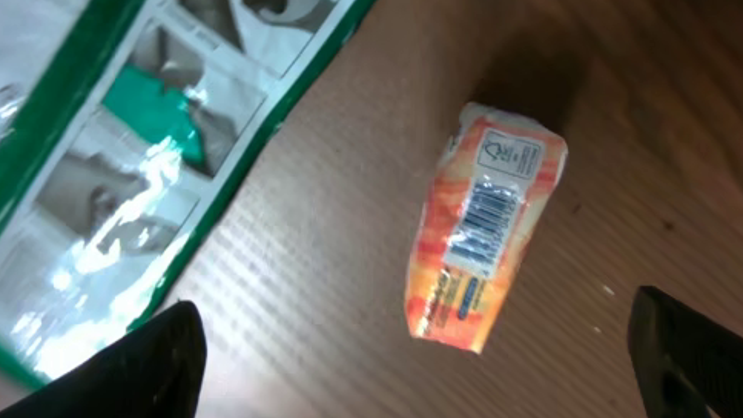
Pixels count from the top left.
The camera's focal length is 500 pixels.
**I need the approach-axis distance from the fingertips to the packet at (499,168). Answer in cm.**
Projected onto the approach axis, the distance from the fingertips to the packet at (499,168) comes to 6.0 cm.

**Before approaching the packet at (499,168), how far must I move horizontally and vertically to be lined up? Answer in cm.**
Aligning the claw with the packet at (499,168) in the tool frame takes 2.7 cm right and 0.7 cm up.

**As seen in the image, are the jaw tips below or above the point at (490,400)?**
In the image, the jaw tips are above the point at (490,400).

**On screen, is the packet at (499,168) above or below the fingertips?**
In the photo, the packet at (499,168) is above the fingertips.

